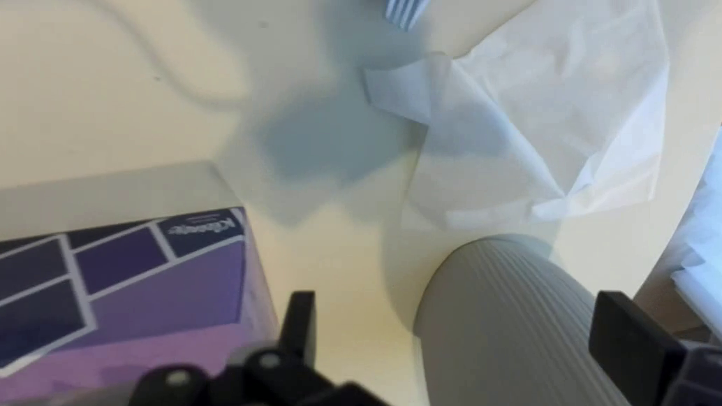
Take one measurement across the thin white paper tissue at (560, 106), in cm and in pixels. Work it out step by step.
True size ≈ 17.4 cm
Endpoints: (427, 133), (665, 86)
Apparent size = √((665 − 427)² + (133 − 86)²) = 243 px
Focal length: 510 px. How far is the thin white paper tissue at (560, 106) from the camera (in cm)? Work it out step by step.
Distance from the camera = focal length × true size / apparent size = 510 × 17.4 / 243 = 36.5 cm
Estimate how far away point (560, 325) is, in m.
0.32
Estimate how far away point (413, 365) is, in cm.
52.6
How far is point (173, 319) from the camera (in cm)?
29.5
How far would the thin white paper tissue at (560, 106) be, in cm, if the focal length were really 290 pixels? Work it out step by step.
Distance from the camera = focal length × true size / apparent size = 290 × 17.4 / 243 = 20.8 cm
